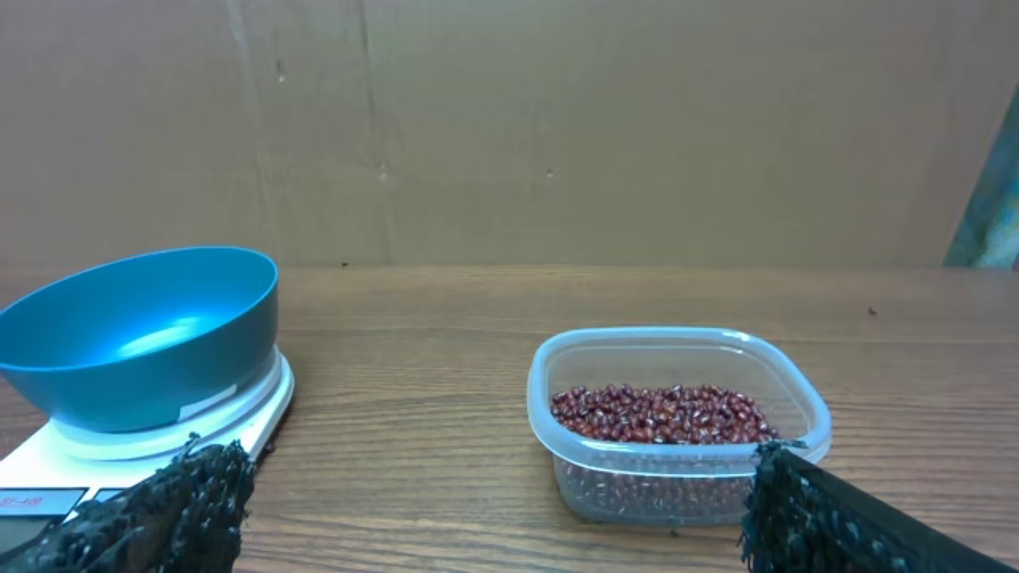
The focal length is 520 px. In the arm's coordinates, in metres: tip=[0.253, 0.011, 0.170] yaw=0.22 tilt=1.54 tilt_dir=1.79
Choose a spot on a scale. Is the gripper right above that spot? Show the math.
Scale: pixel (72, 467)
Going straight down, the gripper lands: below the image
Gap right in the image ≈ -0.270 m
Gap up in the image ≈ 0.160 m
Image right, in the arm's axes = (cos(yaw), sin(yaw)) = (cos(0.22), sin(0.22)) = (0.976, 0.218)
Image up, in the arm's axes = (-sin(yaw), cos(yaw)) = (-0.218, 0.976)
Move = gap right · image right + gap up · image up = -0.270 · (0.976, 0.218) + 0.160 · (-0.218, 0.976) = (-0.298, 0.097) m
Goal = tip + move = (0.253, 0.011) + (-0.298, 0.097) = (-0.045, 0.108) m
Distance to move = √((-0.298)² + 0.097²) = 0.313 m
Lined up (within 0.02 m)? 0.313 ≥ 0.02, so no
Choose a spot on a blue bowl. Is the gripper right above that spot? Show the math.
Blue bowl: pixel (150, 303)
Going straight down, the gripper lands: below the image
Gap right in the image ≈ -0.285 m
Gap up in the image ≈ 0.284 m
Image right, in the arm's axes = (cos(yaw), sin(yaw)) = (cos(0.22), sin(0.22)) = (0.976, 0.218)
Image up, in the arm's axes = (-sin(yaw), cos(yaw)) = (-0.218, 0.976)
Move = gap right · image right + gap up · image up = -0.285 · (0.976, 0.218) + 0.284 · (-0.218, 0.976) = (-0.340, 0.215) m
Goal = tip + move = (0.253, 0.011) + (-0.340, 0.215) = (-0.087, 0.226) m
Distance to move = √((-0.340)² + 0.215²) = 0.402 m
Lined up (within 0.02 m)? 0.402 ≥ 0.02, so no
